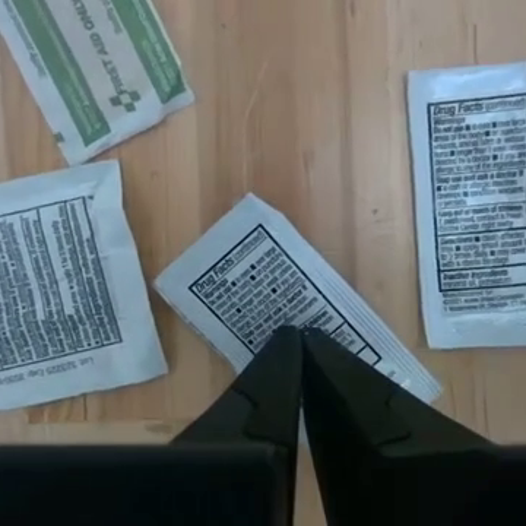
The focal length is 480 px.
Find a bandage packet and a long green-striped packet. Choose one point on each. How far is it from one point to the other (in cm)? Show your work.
Bandage packet: at (482, 107), depth ≈ 10.1 cm
Long green-striped packet: at (89, 46), depth ≈ 9.9 cm
Difference across the image ≈ 8.4 cm
Depth difference = 10.1 - 9.9 = 0.2 cm
Distance = sqrt(difference across the image^2 + depth difference^2) = sqrt(8.4^2 + 0.2^2) = 8.4 cm
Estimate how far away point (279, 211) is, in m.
0.104
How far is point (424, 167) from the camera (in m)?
0.103
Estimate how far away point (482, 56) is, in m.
0.100
